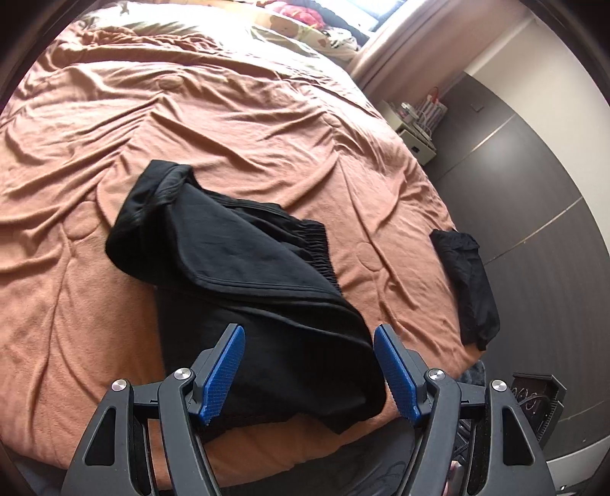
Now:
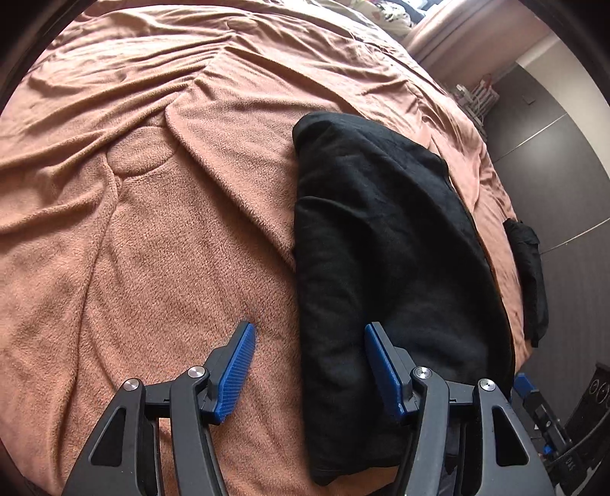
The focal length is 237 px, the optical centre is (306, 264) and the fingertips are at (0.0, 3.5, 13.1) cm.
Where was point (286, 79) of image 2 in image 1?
[190, 141]
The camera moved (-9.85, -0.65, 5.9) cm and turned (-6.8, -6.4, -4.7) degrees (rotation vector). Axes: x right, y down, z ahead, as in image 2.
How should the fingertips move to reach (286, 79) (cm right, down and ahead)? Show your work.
In image 1: (190, 141)
Lens distortion: too large to triangulate
Depth by eye ≈ 21.4 cm
Right of the camera ≈ -2.3 cm
Down from the camera ≈ -21.8 cm
Offset = (right, down, depth) - fingertips = (-2.3, -21.8, 21.4) - (0.0, 3.5, 13.1) = (-2.3, -25.3, 8.3) cm
Would closing now pinch that exact spot? no
